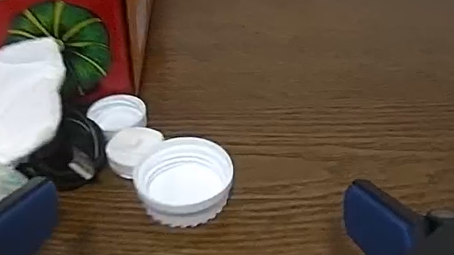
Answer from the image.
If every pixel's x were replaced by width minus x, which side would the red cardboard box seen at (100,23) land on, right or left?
Right
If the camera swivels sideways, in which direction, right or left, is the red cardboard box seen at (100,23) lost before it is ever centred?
Right
